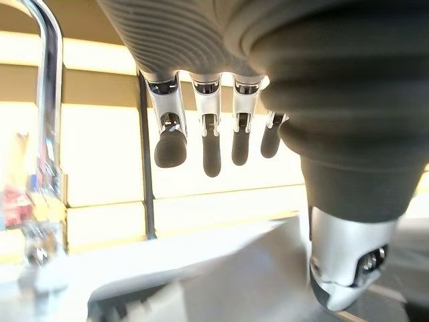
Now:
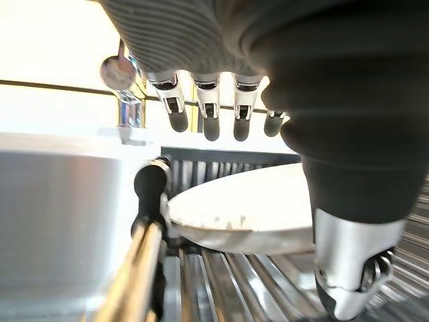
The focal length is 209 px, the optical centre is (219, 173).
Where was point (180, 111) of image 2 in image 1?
moved
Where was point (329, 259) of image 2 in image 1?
on the gripper
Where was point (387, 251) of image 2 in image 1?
on the gripper
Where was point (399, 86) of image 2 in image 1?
on the gripper
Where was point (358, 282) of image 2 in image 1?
on the gripper
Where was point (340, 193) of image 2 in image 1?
on the gripper
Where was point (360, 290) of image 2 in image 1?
on the gripper
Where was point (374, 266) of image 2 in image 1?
on the gripper
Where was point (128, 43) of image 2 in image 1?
on the gripper
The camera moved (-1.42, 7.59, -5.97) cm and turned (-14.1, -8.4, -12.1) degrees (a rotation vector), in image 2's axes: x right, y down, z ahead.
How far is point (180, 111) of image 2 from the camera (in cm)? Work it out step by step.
Match in image 1: it moved, so can't triangulate
Depth by eye ≈ 15.5 cm
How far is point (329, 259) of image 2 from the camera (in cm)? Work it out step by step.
Match in image 1: it moves with the camera, so can't triangulate
Depth by eye ≈ 7.7 cm
